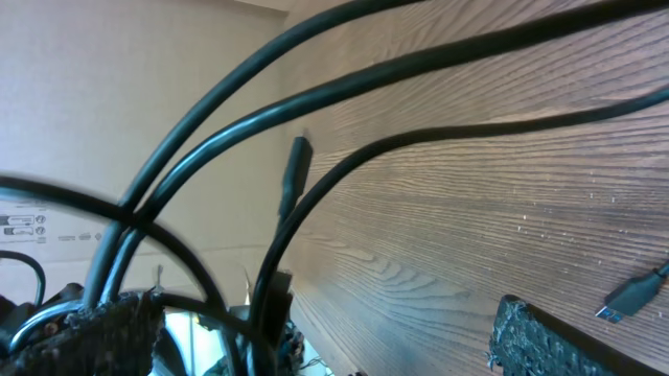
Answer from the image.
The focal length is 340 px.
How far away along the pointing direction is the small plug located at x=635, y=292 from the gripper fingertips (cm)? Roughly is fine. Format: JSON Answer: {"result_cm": 9}
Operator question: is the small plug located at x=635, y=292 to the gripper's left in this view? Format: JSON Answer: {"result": false}
